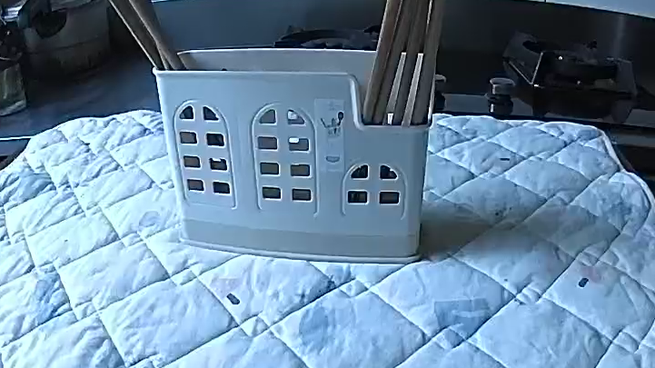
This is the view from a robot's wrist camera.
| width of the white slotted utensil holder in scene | 7.4 inches |
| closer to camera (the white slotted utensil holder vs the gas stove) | the white slotted utensil holder |
